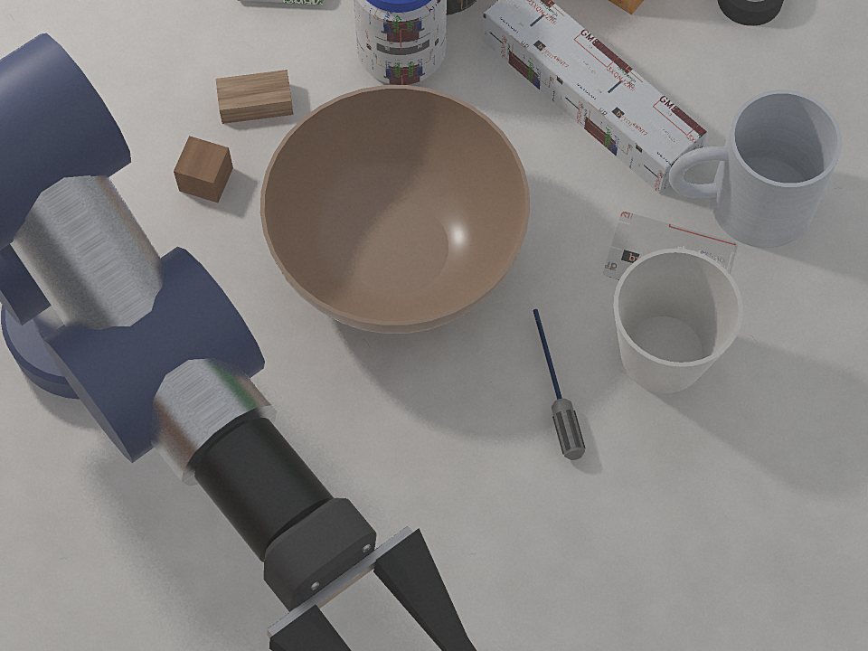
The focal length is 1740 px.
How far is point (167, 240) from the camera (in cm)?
125.6
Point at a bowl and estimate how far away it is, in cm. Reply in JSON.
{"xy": [395, 208], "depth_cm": 126.2}
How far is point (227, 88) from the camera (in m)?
1.283
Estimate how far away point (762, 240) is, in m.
1.242
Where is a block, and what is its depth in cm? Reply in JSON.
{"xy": [254, 97], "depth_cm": 128.0}
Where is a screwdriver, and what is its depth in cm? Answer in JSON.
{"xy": [562, 410], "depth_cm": 118.8}
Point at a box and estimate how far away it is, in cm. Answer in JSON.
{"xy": [592, 86], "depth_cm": 126.1}
